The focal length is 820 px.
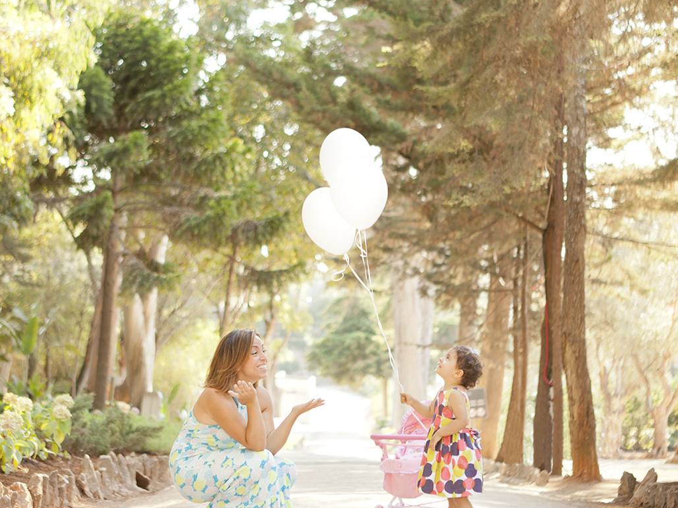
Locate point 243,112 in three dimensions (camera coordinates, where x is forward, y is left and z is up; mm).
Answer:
(22288, 2615, 3880)

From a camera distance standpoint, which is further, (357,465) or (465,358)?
(357,465)

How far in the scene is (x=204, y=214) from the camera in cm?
1234

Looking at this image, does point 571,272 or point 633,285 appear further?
point 633,285

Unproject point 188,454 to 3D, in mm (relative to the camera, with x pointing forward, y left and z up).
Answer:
(4884, 903, -1204)

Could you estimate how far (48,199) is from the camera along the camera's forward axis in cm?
1306

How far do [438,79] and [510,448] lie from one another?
23.5 feet

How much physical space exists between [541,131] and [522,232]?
4341 millimetres

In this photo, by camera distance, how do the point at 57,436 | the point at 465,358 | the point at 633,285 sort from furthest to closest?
the point at 633,285
the point at 57,436
the point at 465,358

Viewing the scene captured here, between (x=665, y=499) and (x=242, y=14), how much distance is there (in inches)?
716

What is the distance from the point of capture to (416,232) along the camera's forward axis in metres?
16.1

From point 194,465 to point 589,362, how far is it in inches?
1002

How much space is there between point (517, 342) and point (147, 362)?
9.89 m

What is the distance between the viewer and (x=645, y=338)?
76.6 ft

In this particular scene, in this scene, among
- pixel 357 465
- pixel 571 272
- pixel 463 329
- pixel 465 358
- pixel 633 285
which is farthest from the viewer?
pixel 463 329

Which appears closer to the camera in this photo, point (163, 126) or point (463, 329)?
point (163, 126)

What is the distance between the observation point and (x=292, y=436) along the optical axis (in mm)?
40968

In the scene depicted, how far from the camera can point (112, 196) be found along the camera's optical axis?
12.4 meters

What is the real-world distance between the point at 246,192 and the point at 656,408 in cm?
1721

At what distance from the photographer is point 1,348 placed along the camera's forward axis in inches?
716

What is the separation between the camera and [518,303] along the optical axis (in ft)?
53.3

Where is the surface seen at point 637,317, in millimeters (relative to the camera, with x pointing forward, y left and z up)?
(23281, -8442, -1790)

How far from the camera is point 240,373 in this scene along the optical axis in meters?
4.89
